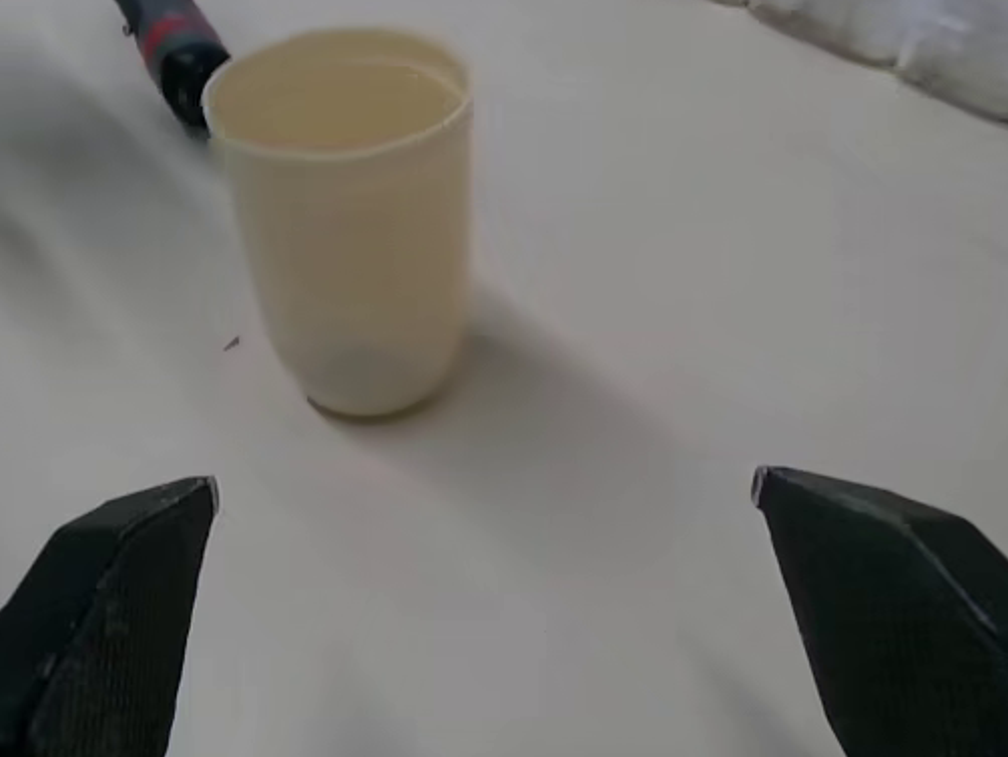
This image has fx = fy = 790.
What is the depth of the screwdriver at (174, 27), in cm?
34.2
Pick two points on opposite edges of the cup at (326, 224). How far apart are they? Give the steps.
Actual size ≈ 9.8 cm
Edge pixels: (326, 31), (326, 412)
Apparent size = 412 - 31 = 381 px
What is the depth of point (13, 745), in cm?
5.5
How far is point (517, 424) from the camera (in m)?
0.220
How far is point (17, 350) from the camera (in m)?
0.246
